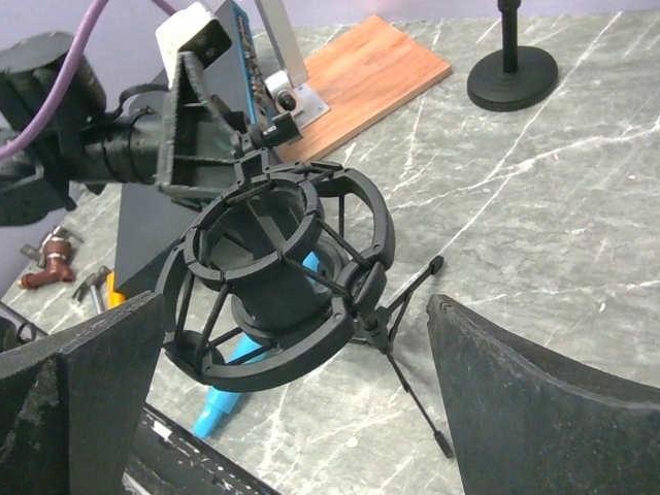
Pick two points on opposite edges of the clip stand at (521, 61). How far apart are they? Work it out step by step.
Real span ≈ 9.0 cm
Edges: (495, 51), (557, 76)
Span in the image = √((557 − 495)² + (76 − 51)²) = 67 px
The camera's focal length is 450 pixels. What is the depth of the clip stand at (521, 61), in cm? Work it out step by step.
Distance from the camera = focal length × real span / span in the image = 450 × 9.0 / 67 = 60.4 cm
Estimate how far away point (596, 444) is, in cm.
6.0
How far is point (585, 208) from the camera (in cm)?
46.2
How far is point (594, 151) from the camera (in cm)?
49.2
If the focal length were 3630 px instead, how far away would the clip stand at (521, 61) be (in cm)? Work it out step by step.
Distance from the camera = focal length × real span / span in the image = 3630 × 9.0 / 67 = 487.6 cm
